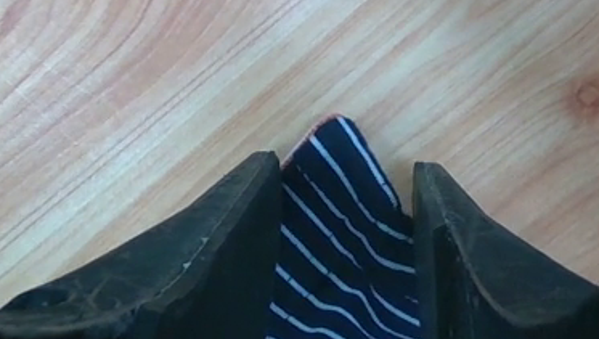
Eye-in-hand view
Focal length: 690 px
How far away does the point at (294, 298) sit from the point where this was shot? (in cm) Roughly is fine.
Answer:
16 cm
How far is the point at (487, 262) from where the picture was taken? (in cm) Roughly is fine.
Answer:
9 cm
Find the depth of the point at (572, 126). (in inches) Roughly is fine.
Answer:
6 in
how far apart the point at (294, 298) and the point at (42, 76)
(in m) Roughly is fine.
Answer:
0.07 m
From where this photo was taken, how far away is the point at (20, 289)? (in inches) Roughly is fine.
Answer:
6 in
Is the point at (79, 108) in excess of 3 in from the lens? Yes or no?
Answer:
Yes
